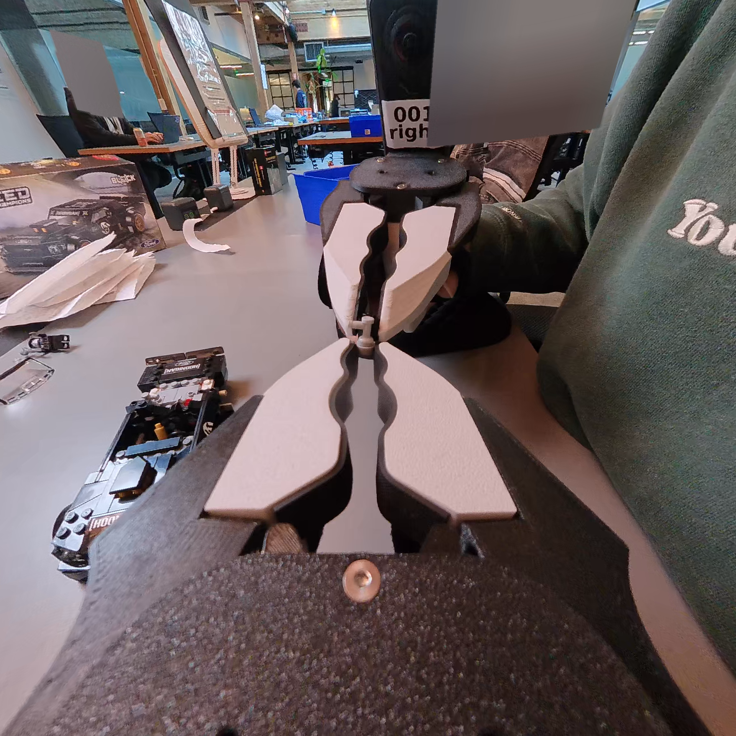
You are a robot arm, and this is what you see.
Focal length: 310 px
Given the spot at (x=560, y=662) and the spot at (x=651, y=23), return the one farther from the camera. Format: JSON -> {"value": "spot at (x=651, y=23)"}
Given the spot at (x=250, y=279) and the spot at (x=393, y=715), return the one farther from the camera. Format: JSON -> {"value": "spot at (x=250, y=279)"}
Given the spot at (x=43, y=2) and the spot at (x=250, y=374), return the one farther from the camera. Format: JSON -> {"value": "spot at (x=43, y=2)"}
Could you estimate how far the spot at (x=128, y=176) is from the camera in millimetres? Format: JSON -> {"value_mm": 502}
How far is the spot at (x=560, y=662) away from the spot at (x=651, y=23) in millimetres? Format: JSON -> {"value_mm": 5642}
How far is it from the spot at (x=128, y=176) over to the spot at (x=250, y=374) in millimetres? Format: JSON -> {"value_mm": 473}
